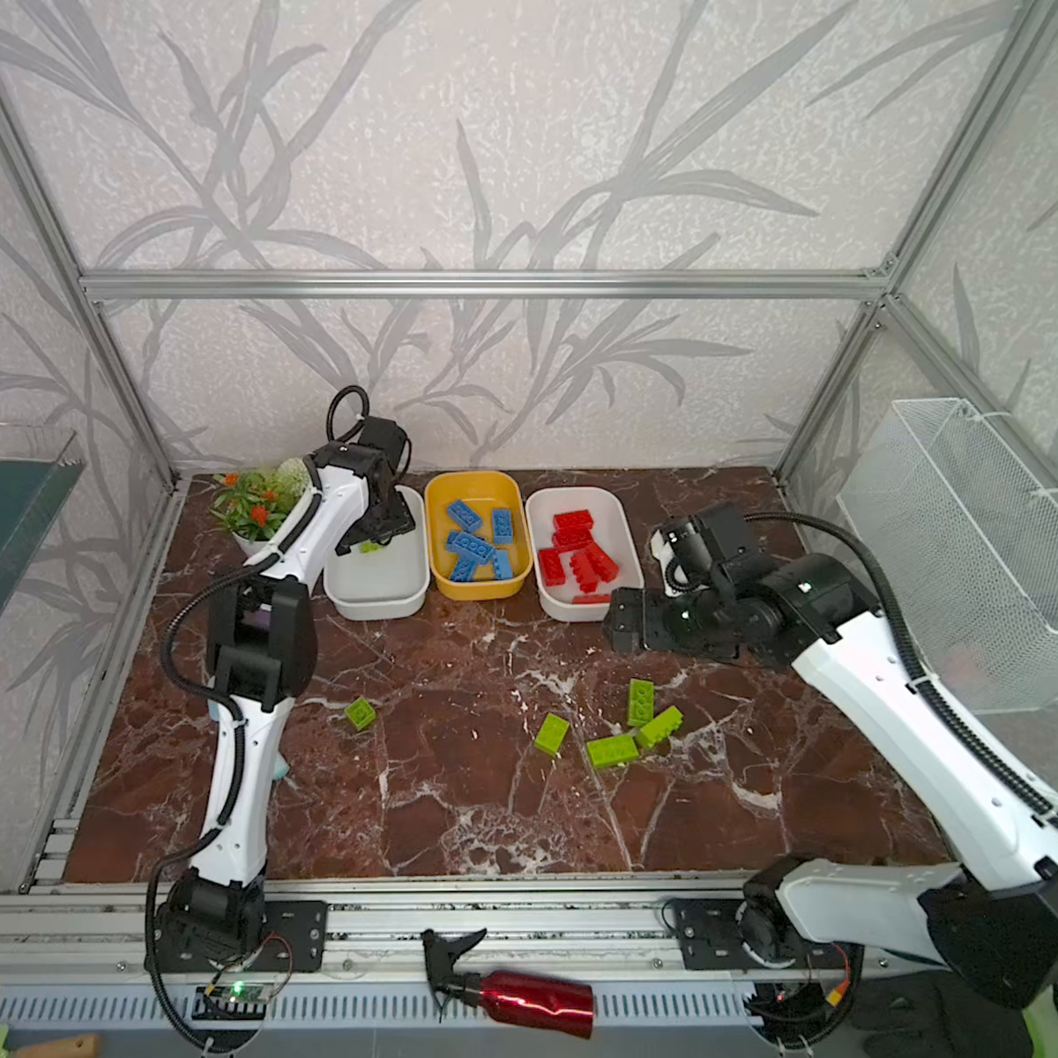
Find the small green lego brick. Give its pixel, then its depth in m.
(554, 731), 0.901 m
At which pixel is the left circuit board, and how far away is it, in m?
(244, 996), 0.713 m
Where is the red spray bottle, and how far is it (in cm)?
(500, 994), 68.0 cm
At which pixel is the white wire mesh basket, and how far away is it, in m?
(1023, 616), 0.622 m
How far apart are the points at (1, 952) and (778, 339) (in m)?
1.359
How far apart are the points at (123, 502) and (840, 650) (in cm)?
109.2
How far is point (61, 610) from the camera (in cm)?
95.4
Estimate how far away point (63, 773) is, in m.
0.919
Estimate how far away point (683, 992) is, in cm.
71.7
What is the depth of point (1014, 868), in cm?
39.5
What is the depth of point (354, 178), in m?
0.870
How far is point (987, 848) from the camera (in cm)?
40.9
